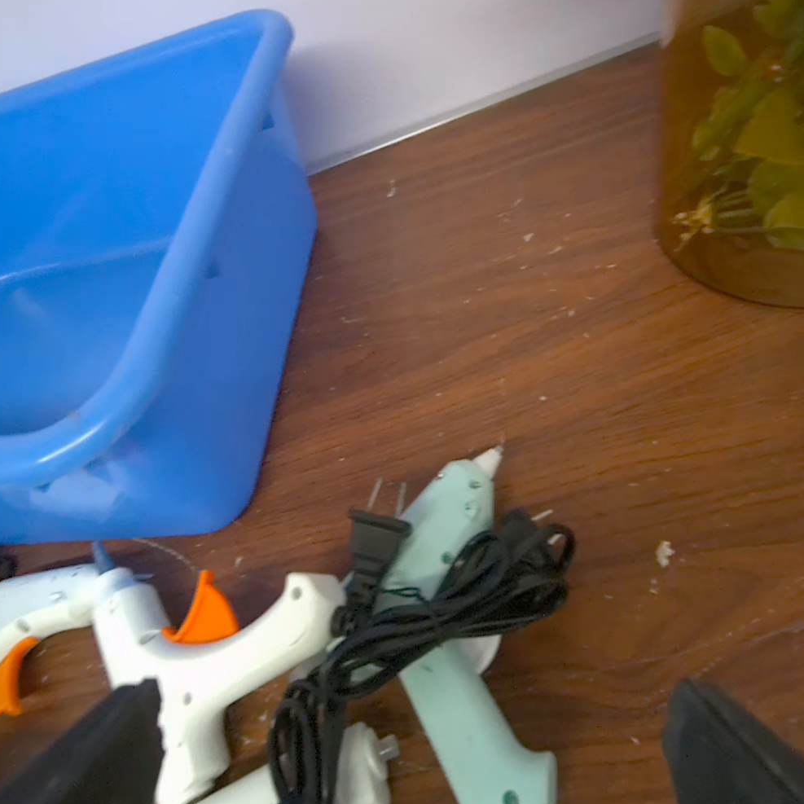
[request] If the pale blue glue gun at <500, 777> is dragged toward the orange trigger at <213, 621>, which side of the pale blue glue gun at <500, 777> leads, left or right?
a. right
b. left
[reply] b.
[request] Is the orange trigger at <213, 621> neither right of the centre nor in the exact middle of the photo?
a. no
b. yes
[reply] b.
